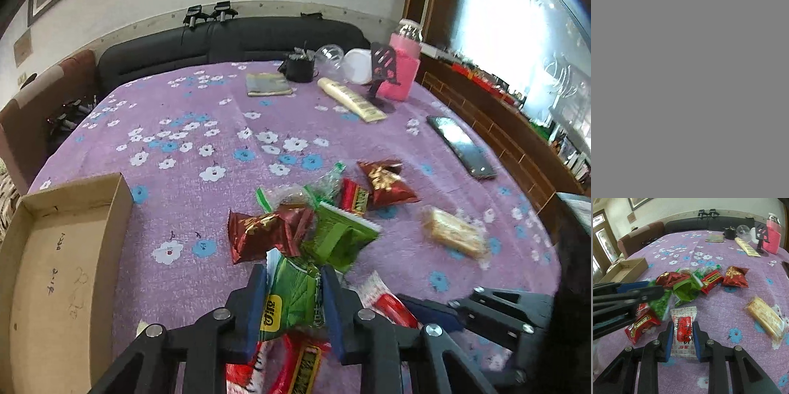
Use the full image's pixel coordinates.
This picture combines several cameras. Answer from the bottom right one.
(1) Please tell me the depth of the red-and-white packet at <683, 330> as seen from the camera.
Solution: approx. 10.9 centimeters
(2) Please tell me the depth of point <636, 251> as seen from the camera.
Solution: approx. 112.8 centimeters
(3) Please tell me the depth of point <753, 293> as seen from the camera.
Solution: approx. 14.7 centimeters
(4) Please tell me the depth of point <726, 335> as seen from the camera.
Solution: approx. 11.1 centimeters
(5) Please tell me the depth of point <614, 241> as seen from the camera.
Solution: approx. 190.9 centimeters
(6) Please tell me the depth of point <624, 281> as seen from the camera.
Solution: approx. 19.9 centimeters
